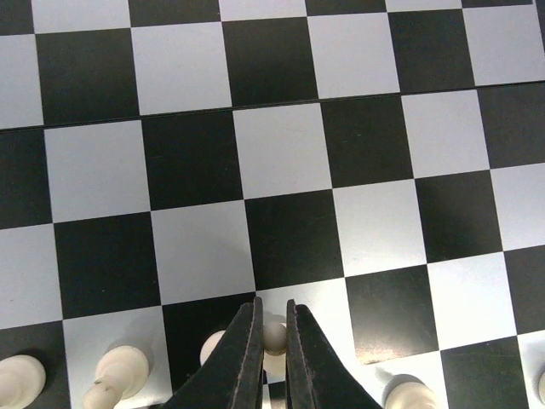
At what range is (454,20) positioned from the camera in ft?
0.424

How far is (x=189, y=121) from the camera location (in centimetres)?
11.5

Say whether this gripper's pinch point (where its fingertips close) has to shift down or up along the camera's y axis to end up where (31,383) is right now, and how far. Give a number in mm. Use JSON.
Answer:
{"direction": "down", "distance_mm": 20}

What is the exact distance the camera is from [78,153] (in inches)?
4.36

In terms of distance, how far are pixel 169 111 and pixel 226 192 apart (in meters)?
0.034

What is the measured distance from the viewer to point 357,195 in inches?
4.72

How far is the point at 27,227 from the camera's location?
108 mm

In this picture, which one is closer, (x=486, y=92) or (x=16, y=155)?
(x=16, y=155)

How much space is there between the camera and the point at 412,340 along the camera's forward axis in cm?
11.9

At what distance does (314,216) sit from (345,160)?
0.075 ft

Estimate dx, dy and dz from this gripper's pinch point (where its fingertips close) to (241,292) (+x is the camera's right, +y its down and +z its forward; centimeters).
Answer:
(-1.2, -0.4, 1.8)

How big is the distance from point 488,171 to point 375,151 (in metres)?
0.046

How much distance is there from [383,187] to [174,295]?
0.082 metres

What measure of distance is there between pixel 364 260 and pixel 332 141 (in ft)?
0.145

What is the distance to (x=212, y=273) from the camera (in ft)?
0.370

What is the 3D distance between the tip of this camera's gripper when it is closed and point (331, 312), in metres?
0.029

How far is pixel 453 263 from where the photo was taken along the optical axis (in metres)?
0.123

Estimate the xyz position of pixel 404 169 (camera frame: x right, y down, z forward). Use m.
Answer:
(0.048, -0.014, 0.123)

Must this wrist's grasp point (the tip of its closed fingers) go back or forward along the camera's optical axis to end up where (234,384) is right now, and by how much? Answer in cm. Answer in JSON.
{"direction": "back", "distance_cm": 4.1}

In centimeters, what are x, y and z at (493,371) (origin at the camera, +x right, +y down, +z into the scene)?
(8.1, 6.1, 12.2)

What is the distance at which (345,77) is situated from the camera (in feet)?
0.401

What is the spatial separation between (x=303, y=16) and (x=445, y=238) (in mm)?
97

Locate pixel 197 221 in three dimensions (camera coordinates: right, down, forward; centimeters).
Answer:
(-2.6, 0.5, 11.3)
